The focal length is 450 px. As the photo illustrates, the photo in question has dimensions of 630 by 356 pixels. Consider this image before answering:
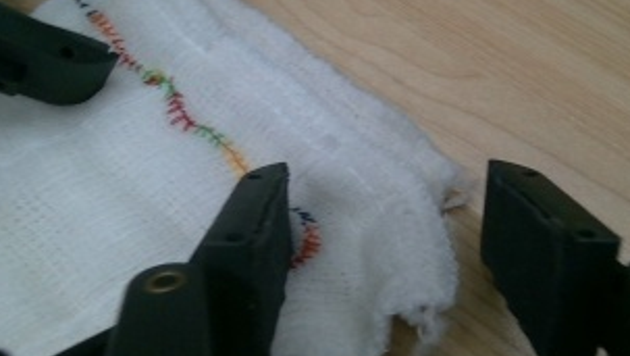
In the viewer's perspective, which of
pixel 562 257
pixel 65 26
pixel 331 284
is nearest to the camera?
pixel 562 257

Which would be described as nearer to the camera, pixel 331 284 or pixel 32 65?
pixel 331 284

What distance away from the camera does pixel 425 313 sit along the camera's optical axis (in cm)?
8.0

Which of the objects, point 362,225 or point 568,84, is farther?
point 568,84

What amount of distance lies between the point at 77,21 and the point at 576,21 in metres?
0.15

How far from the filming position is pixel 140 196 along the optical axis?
9.9 centimetres

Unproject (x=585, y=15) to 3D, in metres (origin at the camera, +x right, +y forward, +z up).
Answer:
(0.082, 0.129, 0.049)

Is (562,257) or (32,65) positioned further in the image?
(32,65)

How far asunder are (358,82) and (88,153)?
7.1cm

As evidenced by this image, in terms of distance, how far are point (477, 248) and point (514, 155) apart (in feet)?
0.09

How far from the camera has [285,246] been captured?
0.09 m

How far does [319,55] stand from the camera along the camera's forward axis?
0.14m

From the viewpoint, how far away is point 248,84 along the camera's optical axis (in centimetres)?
10.5

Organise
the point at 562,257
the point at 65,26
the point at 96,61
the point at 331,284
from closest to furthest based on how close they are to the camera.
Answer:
the point at 562,257
the point at 331,284
the point at 96,61
the point at 65,26

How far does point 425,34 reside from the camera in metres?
0.13

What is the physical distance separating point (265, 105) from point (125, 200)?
0.04 metres

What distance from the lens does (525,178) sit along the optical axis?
0.272 ft

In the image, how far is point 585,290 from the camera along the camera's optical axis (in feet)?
0.21

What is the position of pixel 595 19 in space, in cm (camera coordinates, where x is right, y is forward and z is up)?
(8.5, 12.8, 4.8)

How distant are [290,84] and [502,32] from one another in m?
0.07

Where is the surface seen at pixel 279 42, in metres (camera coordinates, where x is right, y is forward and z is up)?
(-0.010, 0.134, 0.040)

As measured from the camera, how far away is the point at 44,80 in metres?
0.11

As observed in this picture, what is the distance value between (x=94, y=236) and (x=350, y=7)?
97mm
